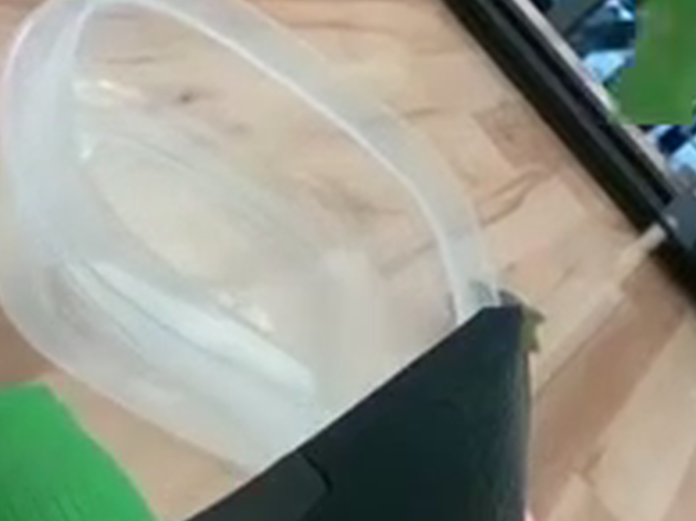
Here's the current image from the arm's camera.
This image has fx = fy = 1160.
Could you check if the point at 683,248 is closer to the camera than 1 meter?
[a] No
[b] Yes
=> b
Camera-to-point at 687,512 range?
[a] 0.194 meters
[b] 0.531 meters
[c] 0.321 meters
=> b
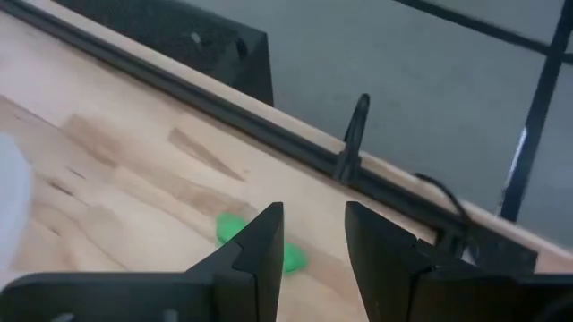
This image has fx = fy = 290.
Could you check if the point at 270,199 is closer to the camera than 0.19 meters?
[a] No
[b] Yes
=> a
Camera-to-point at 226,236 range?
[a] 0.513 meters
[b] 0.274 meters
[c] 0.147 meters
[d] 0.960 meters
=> b
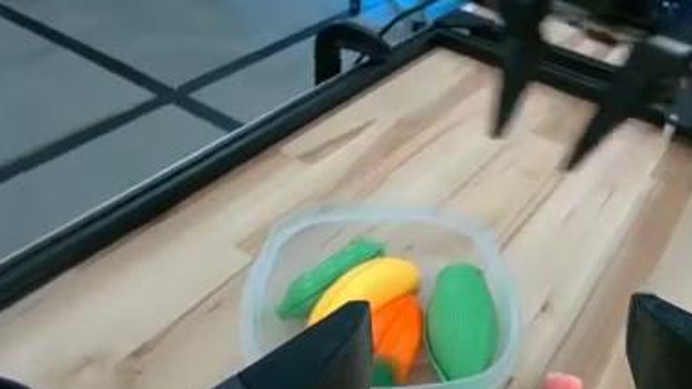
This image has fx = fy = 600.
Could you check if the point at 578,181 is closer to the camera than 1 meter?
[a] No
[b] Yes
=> b
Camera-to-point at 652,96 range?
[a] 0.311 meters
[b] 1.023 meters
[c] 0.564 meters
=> a
